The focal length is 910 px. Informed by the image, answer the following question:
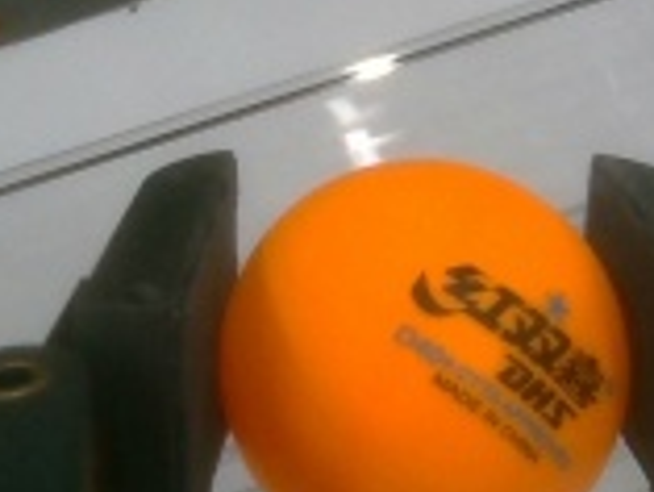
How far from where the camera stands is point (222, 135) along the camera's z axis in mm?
154

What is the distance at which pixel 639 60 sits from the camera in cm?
23.8

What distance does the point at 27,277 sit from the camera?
0.215 metres

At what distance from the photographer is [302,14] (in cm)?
26.4

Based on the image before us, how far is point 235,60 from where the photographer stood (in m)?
0.256

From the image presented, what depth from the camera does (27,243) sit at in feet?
0.722

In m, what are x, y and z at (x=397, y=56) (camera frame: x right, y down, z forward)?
(0.012, -0.033, 0.155)

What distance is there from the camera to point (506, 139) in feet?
0.752

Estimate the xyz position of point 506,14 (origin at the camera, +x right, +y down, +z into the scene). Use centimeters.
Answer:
(3.2, -4.1, 15.9)

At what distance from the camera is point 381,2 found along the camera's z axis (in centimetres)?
26.6

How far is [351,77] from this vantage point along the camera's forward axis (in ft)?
0.506

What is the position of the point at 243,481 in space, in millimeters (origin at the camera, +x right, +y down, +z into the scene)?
(-17, 47, 188)
